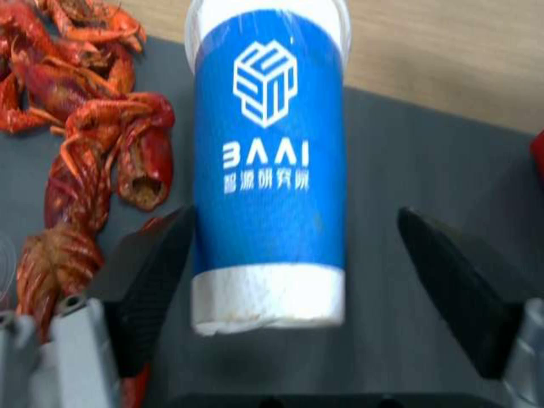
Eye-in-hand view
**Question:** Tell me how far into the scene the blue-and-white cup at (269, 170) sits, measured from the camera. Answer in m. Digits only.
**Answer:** 0.112

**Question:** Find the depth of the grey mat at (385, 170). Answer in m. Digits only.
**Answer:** 0.200

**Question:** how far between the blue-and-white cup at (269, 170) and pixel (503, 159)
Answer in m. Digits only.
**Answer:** 0.214

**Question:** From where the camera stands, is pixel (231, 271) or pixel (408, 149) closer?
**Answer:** pixel (231, 271)

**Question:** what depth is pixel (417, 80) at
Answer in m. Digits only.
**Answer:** 0.253

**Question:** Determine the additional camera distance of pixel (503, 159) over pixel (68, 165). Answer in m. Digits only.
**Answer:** 0.077

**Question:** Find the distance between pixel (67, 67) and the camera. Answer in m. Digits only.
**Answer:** 0.173

